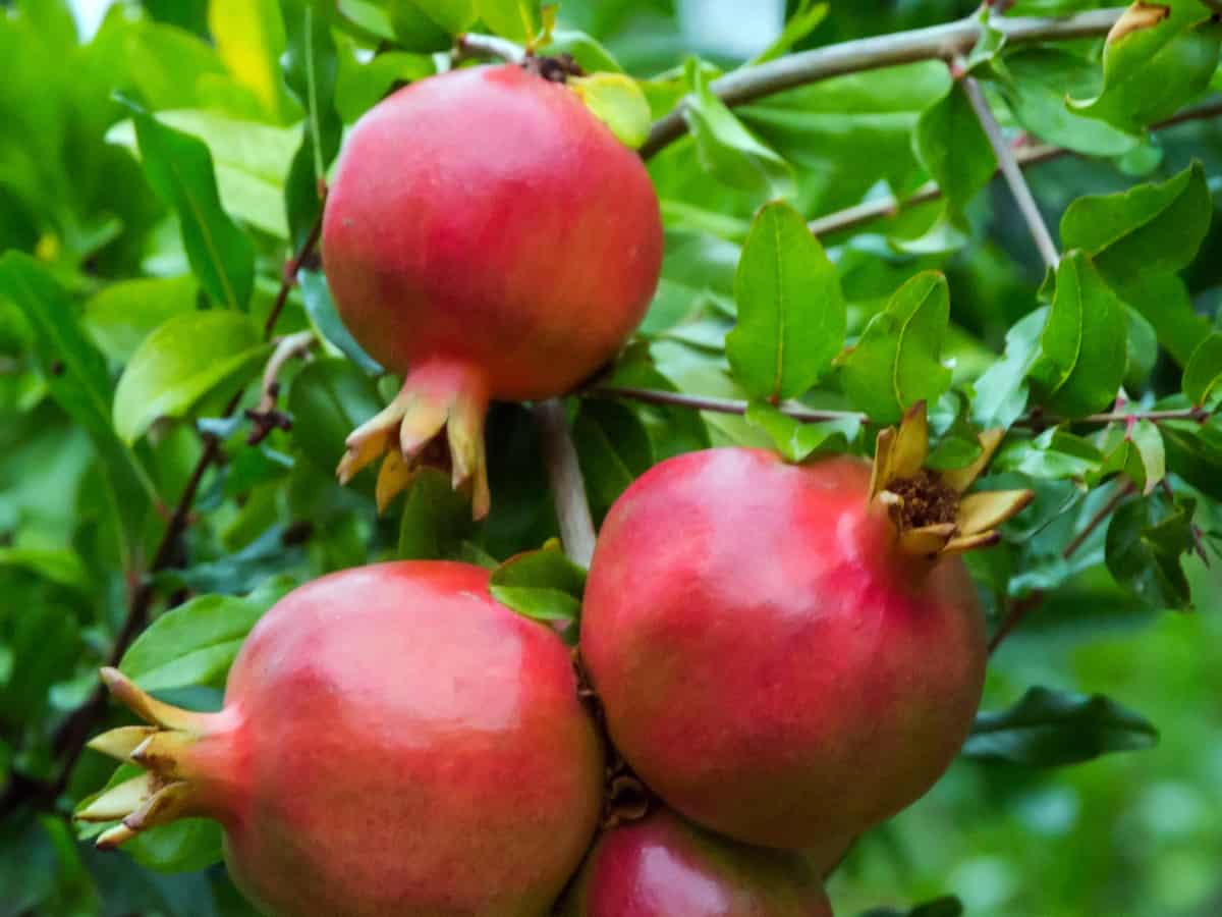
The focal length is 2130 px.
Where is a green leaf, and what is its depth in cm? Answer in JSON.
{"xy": [197, 209], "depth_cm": 57.4}
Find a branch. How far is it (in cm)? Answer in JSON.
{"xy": [856, 415], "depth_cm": 49.7}
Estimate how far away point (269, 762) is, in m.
0.448
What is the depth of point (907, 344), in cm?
45.5
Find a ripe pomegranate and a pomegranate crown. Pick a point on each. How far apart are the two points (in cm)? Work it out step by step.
Ripe pomegranate: at (484, 257), depth ~ 47.6 cm
Pomegranate crown: at (937, 493), depth ~ 44.9 cm
Offset in the image plane ~ 11.1 cm
Depth offset = 47.6 - 44.9 = 2.7 cm
Straight-line distance = sqrt(offset in the image plane**2 + depth offset**2) = sqrt(11.1**2 + 2.7**2) = 11.4 cm
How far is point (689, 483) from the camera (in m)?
0.461
